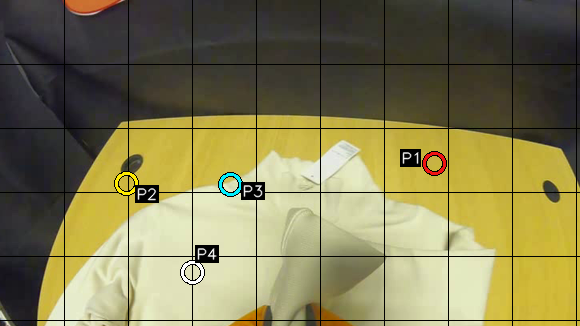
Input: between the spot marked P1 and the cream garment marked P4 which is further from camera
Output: The spot marked P1.
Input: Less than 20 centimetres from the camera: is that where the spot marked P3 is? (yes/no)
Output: No.
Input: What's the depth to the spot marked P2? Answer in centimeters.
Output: 42.9 centimetres.
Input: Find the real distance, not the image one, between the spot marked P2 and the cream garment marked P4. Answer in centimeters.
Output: 26.7 centimetres.
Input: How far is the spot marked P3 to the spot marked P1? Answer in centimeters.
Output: 33.9 centimetres.
